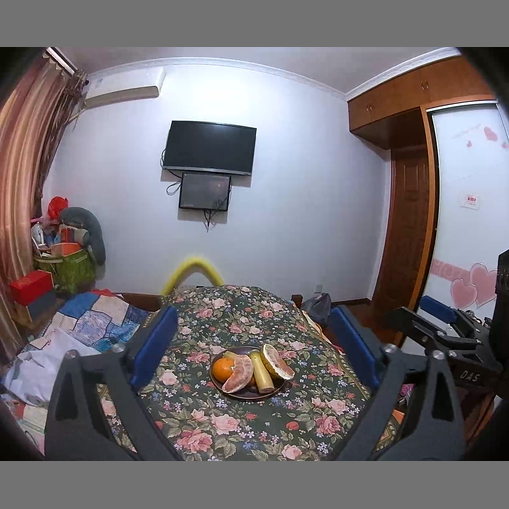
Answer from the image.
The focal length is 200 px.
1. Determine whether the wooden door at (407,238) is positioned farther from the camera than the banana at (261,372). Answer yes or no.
Yes.
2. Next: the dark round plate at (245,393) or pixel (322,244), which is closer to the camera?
The dark round plate at (245,393).
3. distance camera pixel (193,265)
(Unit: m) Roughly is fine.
About 1.6 m.
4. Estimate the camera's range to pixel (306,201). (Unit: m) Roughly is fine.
About 1.8 m.
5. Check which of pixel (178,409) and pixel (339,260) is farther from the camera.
Pixel (339,260).
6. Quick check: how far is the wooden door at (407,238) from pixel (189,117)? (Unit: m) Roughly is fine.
About 2.5 m.
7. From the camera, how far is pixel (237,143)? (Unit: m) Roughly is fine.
About 1.4 m.
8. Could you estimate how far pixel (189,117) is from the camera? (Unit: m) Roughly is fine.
About 1.3 m.
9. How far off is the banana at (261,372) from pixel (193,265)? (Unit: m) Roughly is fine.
About 1.3 m.
